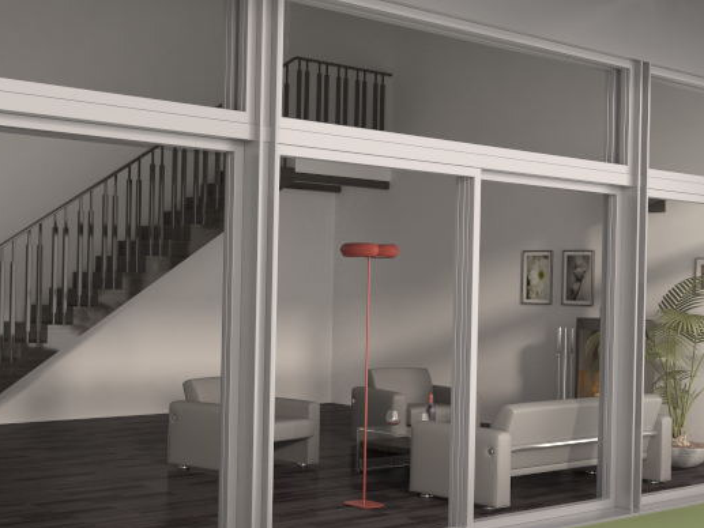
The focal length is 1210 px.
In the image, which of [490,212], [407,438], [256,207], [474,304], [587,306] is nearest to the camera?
[256,207]

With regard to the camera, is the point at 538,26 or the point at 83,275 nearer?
the point at 538,26

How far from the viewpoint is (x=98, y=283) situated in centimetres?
1252

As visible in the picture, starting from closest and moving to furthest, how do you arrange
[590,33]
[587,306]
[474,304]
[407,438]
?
[474,304] → [590,33] → [407,438] → [587,306]

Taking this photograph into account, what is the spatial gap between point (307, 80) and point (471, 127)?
1953 millimetres

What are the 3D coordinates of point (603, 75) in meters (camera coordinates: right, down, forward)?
(2.58, -1.93, 12.45)

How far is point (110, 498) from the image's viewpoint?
27.0 ft

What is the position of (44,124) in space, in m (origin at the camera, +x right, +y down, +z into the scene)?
(-1.37, -0.62, 5.37)

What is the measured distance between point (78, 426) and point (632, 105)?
6770mm

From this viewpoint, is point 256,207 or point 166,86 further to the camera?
point 166,86

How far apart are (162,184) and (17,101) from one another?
7350 mm

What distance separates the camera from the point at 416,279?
47.1 ft

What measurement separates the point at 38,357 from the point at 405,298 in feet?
15.4

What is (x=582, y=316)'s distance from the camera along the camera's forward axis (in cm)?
1256

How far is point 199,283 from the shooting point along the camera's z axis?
46.0ft

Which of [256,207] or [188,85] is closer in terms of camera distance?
[256,207]

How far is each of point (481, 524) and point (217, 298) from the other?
7.35 m

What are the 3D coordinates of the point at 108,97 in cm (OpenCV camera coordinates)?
(-111, -76, 550)

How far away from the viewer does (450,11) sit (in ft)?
22.8

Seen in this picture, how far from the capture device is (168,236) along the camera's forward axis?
1306 centimetres

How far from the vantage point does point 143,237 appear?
528 inches

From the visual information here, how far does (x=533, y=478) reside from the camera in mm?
9587

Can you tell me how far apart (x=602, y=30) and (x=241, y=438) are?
375 centimetres
